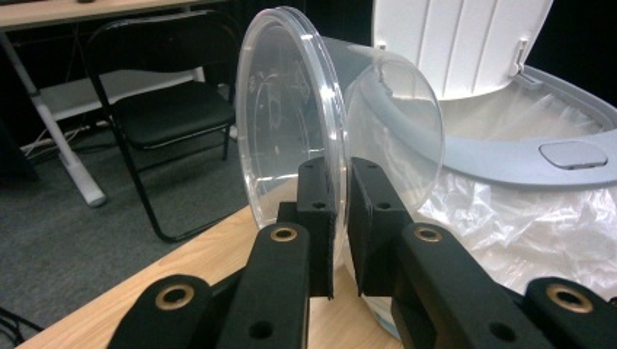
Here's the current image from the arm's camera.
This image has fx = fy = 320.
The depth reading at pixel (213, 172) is 153.6 cm.
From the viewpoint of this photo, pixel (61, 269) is 110.4 cm away.
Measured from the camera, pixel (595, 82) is 96.8 cm away.
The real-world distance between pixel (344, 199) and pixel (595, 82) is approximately 126.6 cm.
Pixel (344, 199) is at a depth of 10.2 cm.
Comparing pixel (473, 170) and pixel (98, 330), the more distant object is pixel (98, 330).
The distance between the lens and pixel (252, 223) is 47.7 cm.
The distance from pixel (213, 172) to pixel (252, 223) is 112.8 cm.
